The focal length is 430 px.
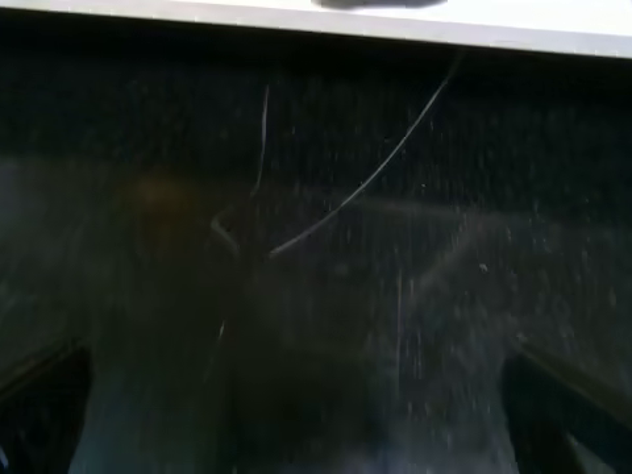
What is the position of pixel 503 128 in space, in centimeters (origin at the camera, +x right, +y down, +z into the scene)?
(11.6, -6.8, 27.9)

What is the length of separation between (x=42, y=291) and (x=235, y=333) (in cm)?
11.1

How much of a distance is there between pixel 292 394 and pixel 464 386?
0.084 metres

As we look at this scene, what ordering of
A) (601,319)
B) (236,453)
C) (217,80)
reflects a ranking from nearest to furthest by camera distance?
(236,453)
(601,319)
(217,80)

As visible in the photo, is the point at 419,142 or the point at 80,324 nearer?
the point at 80,324

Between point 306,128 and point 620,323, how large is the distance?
0.201 meters

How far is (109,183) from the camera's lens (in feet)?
0.821

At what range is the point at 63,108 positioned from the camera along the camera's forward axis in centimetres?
27.1

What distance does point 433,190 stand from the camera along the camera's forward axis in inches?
10.22

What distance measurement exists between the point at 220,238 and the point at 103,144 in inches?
4.10

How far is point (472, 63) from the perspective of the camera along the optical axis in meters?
0.298

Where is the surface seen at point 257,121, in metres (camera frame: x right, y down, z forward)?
(-0.038, -0.074, 0.273)

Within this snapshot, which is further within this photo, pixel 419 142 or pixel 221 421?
pixel 419 142

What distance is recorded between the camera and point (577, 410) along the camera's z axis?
0.079 meters

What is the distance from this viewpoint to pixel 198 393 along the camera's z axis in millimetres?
207

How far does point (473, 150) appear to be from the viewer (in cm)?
27.1

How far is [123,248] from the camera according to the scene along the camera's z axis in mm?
234

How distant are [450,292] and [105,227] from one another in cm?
19.7

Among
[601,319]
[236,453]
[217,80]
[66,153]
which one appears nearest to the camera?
[236,453]

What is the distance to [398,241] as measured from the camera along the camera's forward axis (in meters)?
0.245

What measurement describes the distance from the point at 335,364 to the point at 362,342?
1.8 cm

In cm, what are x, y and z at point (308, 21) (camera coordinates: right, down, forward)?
(-0.3, -8.9, 17.6)

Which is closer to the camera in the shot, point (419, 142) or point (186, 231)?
point (186, 231)
